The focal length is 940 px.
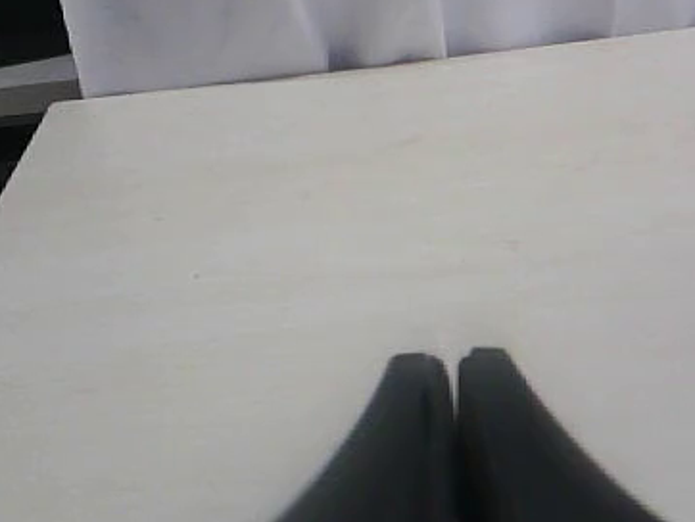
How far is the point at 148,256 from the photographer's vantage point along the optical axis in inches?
19.88

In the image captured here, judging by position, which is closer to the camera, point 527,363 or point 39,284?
point 527,363

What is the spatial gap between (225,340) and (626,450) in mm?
185

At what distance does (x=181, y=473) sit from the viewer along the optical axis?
0.377 metres

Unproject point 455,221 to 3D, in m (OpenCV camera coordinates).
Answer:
(0.057, -0.021, 0.493)

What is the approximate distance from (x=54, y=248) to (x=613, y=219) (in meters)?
0.294

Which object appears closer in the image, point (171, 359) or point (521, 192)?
point (171, 359)

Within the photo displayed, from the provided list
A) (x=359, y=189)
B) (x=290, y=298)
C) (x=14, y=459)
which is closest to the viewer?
(x=14, y=459)

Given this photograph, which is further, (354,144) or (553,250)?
(354,144)

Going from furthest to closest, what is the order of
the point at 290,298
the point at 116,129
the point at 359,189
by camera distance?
the point at 116,129, the point at 359,189, the point at 290,298

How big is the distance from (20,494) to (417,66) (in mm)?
400

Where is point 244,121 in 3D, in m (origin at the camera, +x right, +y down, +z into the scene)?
(-0.066, -0.091, 0.620)

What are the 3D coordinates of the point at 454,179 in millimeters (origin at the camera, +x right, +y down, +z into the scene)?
(60, -46, 530)

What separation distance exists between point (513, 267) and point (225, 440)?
159 millimetres

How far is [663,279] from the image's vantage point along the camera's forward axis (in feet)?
1.416

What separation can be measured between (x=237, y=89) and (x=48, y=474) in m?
0.343

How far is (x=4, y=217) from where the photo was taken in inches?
21.83

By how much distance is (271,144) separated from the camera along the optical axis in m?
0.591

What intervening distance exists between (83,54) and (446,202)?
11.31 inches

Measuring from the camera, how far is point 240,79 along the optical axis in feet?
2.180

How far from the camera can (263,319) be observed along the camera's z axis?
447mm

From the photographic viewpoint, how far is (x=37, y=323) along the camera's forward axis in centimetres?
46.9

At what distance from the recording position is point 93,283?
49.0 centimetres
